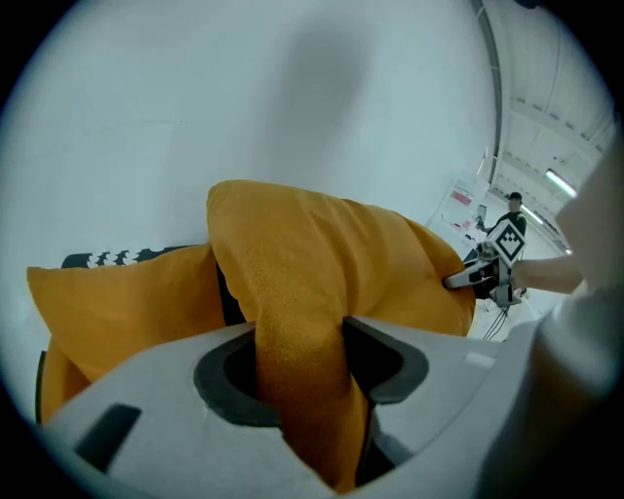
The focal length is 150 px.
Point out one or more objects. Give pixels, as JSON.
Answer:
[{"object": "fabric", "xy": [322, 264]}]

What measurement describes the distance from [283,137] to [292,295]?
13.83 inches

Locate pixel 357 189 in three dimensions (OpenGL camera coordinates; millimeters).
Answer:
(159, 208, -496)

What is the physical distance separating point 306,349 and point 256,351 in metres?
0.03

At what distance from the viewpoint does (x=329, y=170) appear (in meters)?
0.40

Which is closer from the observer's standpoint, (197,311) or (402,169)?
(197,311)

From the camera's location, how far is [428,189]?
0.77 meters

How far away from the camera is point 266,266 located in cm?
9.6

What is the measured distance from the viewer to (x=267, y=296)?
8.8 cm

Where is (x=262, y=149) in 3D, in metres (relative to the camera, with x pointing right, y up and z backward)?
(-0.113, 0.221, -0.286)

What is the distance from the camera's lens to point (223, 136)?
230 millimetres

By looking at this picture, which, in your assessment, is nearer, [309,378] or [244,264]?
[309,378]

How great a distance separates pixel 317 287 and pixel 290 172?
34.0cm

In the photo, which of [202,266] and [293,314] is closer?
[293,314]

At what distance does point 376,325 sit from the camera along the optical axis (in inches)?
3.47

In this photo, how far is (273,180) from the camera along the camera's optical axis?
34.5 cm

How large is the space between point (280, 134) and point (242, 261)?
32.6 centimetres

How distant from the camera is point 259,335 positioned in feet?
0.25
